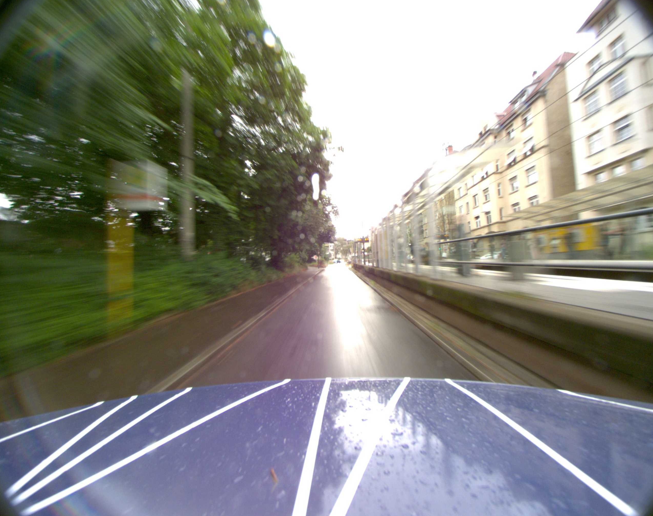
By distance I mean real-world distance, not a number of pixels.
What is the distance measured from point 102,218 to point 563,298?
2715 cm

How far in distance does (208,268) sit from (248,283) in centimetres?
350

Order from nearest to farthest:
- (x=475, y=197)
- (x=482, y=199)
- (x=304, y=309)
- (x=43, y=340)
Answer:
(x=43, y=340) < (x=304, y=309) < (x=482, y=199) < (x=475, y=197)

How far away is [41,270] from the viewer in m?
4.10

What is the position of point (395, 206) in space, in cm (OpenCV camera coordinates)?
(270, -200, 906)

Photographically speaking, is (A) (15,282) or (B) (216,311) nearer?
(A) (15,282)

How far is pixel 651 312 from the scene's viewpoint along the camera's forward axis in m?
2.59

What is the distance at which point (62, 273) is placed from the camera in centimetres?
452

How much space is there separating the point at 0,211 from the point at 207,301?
195 inches

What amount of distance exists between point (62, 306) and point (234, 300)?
555 centimetres

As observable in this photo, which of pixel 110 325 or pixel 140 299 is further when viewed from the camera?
pixel 140 299

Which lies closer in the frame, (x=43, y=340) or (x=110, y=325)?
(x=43, y=340)

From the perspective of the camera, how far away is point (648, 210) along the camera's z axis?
16.6m

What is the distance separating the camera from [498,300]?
3.68 m

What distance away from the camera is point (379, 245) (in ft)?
41.7

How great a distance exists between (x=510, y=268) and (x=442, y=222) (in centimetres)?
4130

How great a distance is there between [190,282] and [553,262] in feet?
59.8

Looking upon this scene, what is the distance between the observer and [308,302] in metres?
8.88

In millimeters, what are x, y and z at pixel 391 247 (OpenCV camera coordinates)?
(2916, -443, 10403)

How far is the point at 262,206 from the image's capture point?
461 inches

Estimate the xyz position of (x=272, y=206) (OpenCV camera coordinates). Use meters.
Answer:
(-2.74, -2.61, 11.84)

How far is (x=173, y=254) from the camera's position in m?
8.41

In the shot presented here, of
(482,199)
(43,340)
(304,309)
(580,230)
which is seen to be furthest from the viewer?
(482,199)
